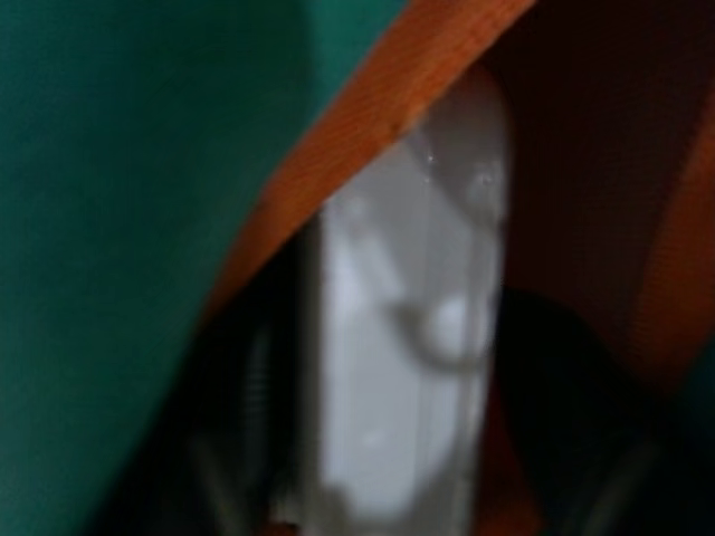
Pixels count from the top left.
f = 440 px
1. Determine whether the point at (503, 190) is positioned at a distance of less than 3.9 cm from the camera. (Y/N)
N.
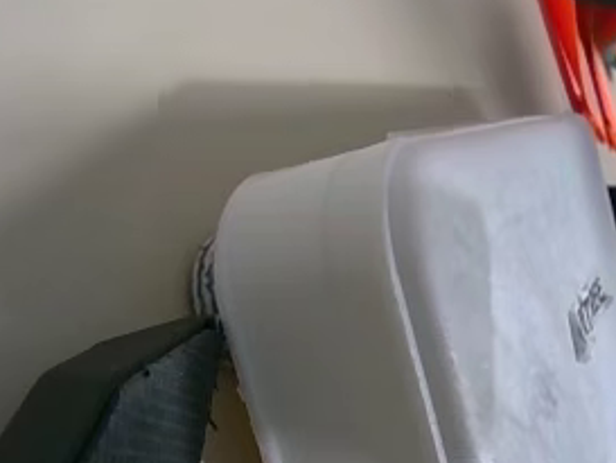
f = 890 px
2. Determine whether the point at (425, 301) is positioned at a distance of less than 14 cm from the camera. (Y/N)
Y.
